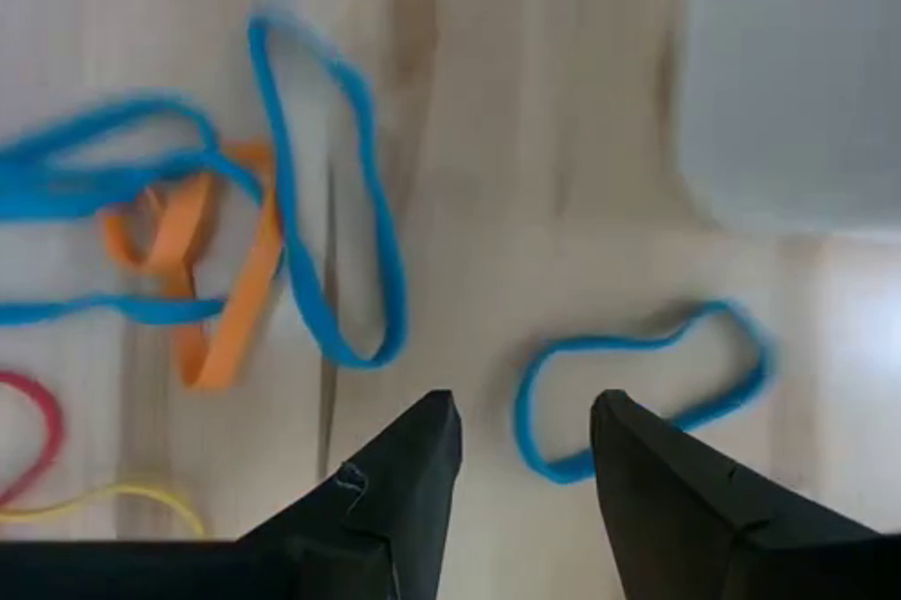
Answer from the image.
Input: side-to-side offset of the white basket at (862, 109) from fingertips
Output: 4.6 centimeters to the right
Input: Can you tell how far the white basket at (862, 109) is from the camera?
Output: 8.6 centimeters
